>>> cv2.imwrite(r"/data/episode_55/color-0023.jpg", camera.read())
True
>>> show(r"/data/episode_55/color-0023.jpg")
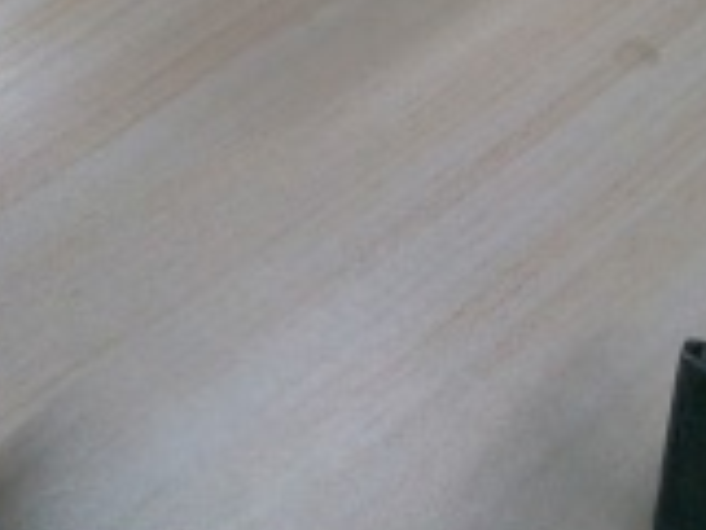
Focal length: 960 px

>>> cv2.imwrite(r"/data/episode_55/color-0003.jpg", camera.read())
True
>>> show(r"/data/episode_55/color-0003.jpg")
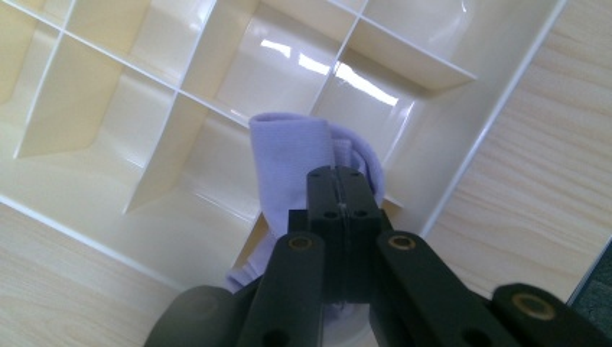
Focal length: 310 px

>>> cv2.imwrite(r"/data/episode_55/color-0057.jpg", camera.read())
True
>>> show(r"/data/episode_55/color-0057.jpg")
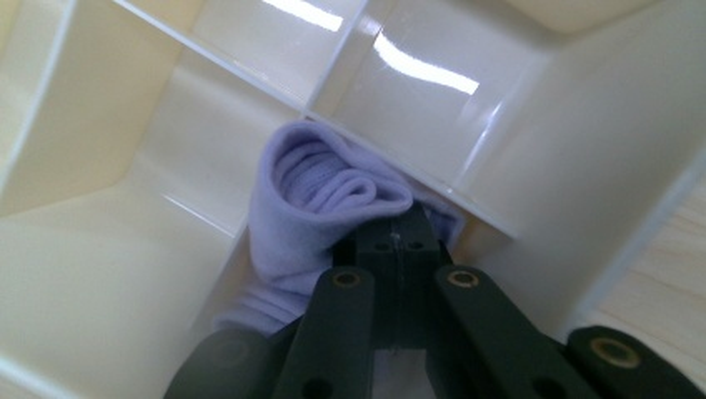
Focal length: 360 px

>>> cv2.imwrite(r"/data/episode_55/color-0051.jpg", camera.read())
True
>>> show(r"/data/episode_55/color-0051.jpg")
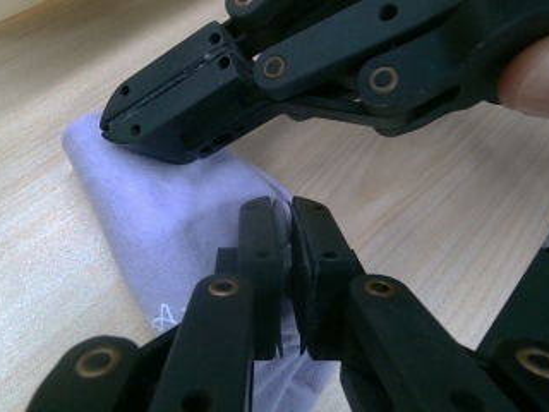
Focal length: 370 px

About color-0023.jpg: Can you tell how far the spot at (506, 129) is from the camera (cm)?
14.0cm.
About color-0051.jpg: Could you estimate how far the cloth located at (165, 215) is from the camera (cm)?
8.3cm.
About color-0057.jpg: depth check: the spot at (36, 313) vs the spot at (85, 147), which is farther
The spot at (85, 147).
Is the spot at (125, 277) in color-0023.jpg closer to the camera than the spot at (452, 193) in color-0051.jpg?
Yes.
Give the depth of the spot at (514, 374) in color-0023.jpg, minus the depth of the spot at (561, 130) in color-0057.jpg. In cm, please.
2.6cm.
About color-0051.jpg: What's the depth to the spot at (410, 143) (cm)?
16.7cm.
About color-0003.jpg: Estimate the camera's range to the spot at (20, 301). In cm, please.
21.2cm.
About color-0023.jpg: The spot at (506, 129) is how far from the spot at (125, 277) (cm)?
5.8cm.
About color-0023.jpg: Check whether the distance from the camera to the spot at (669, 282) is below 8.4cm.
No.
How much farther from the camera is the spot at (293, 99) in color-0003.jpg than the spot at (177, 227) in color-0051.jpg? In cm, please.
10.0cm.
